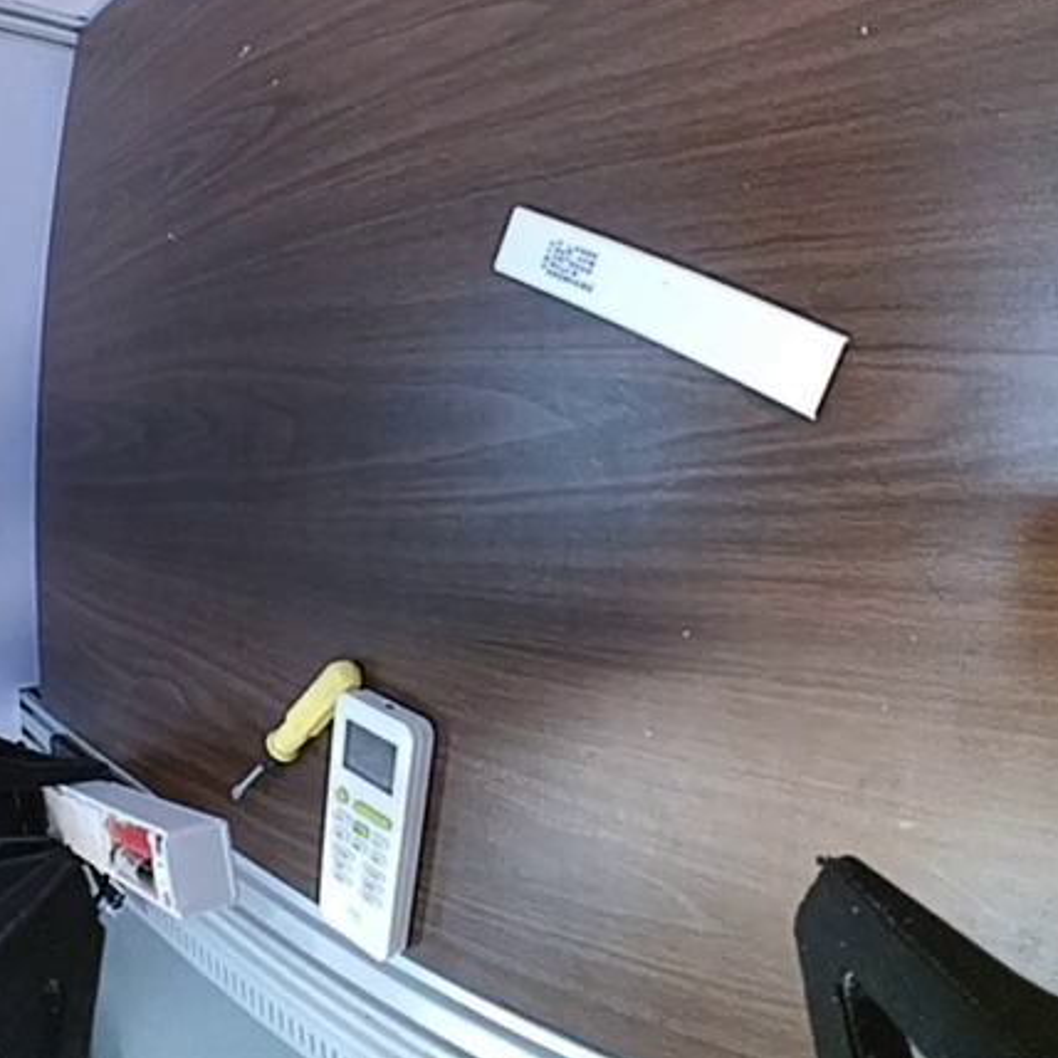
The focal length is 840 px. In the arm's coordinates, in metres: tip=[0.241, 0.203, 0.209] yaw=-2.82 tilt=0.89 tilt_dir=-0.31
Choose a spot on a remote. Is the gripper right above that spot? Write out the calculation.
Remote: at (379, 777)
Where the gripper would land: (897, 670)
Offset right in the picture ≈ -0.227 m
Offset up in the picture ≈ -0.068 m
Picture right, in the arm's axes = (cos(yaw), sin(yaw)) = (cos(-2.82), sin(-2.82)) = (-0.949, -0.316)
Picture up, in the arm's axes = (-sin(yaw), cos(yaw)) = (0.316, -0.949)
Move = offset right × picture right + offset up × picture up = -0.227 × (-0.949, -0.316) + (-0.068) × (0.316, -0.949) = (0.194, 0.136) m
Goal = tip + move = (0.241, 0.203) + (0.194, 0.136) = (0.435, 0.339) m
Length of the move = √(0.194² + 0.136²) = 0.237 m
Lined up (within 0.02 m)? 0.237 ≥ 0.02, so no
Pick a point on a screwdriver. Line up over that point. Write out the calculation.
Screwdriver: at (339, 678)
Where the gripper would land: (897, 670)
Offset right in the picture ≈ -0.256 m
Offset up in the picture ≈ -0.023 m
Picture right, in the arm's axes = (cos(yaw), sin(yaw)) = (cos(-2.82), sin(-2.82)) = (-0.949, -0.316)
Picture up, in the arm's axes = (-sin(yaw), cos(yaw)) = (0.316, -0.949)
Move = offset right × picture right + offset up × picture up = -0.256 × (-0.949, -0.316) + (-0.023) × (0.316, -0.949) = (0.236, 0.103) m
Goal = tip + move = (0.241, 0.203) + (0.236, 0.103) = (0.477, 0.306) m
Length of the move = √(0.236² + 0.103²) = 0.257 m
Lined up to begin with (within 0.02 m)? 0.257 ≥ 0.02, so no
